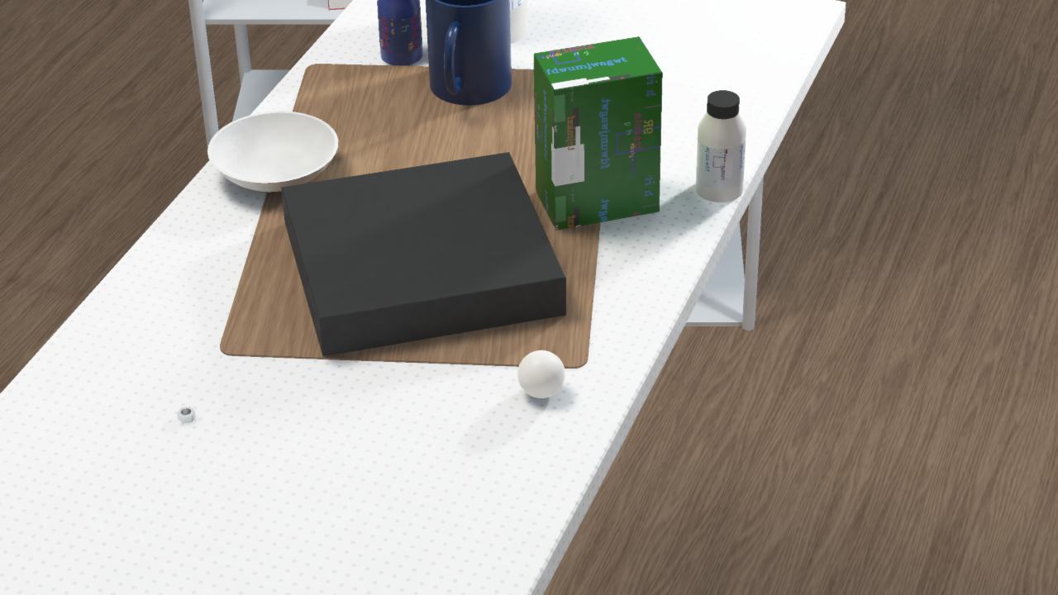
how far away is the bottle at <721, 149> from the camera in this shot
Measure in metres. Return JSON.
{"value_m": 1.98}

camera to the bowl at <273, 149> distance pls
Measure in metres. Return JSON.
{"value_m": 2.08}

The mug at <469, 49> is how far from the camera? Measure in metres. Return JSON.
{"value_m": 2.11}

